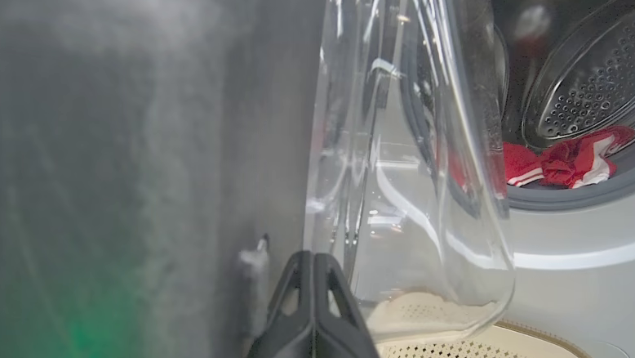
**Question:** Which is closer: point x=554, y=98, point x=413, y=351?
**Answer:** Point x=554, y=98

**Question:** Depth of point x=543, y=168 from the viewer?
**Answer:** 476 mm

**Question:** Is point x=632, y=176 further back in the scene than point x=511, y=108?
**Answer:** No

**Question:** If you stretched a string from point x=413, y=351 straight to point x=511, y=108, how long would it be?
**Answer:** 353 mm

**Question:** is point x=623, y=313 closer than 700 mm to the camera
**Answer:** Yes

